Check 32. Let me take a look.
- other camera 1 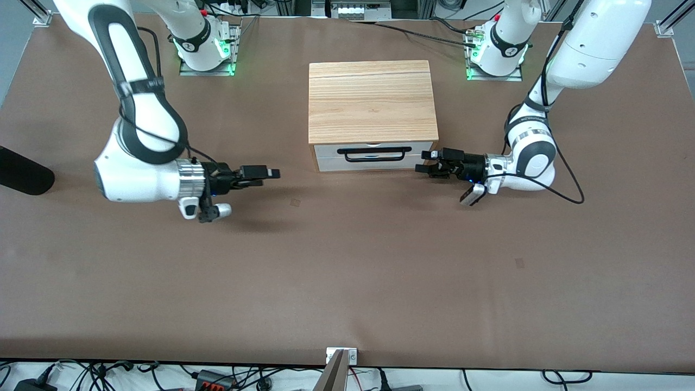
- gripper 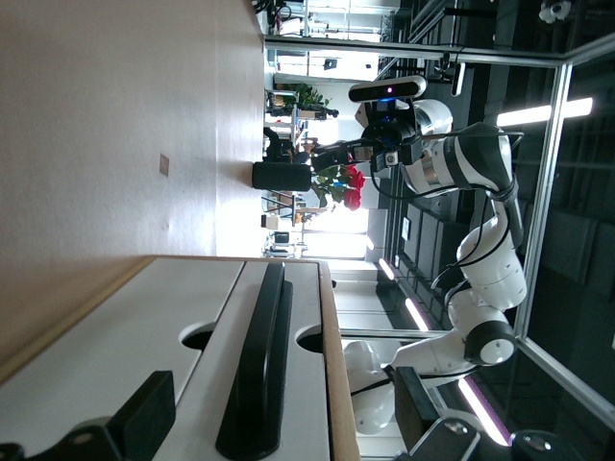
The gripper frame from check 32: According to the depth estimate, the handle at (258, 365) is 18.5 cm from the camera.
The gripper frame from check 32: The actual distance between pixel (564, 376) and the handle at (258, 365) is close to 161.9 cm.
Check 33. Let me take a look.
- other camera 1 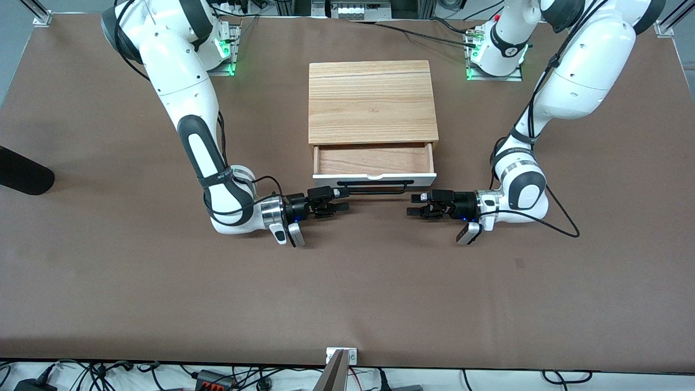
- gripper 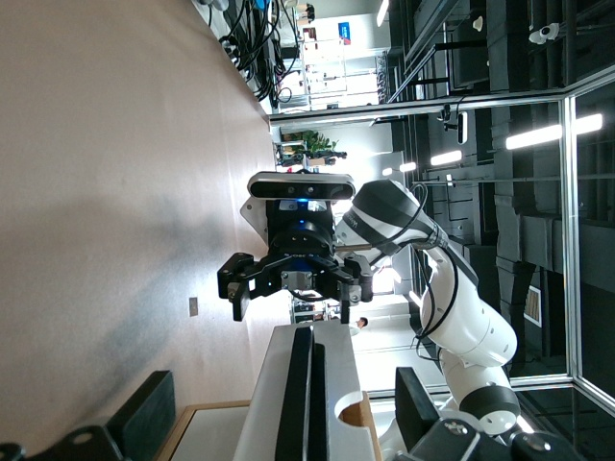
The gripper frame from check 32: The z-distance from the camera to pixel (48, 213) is 25.7 cm.
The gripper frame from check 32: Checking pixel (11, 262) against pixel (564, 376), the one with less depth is pixel (11, 262).
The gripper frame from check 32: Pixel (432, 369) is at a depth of 79.6 cm.
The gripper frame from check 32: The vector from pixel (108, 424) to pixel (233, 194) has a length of 84.0 cm.
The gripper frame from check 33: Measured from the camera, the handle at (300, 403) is 22.3 cm away.
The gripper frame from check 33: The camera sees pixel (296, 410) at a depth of 21.8 cm.
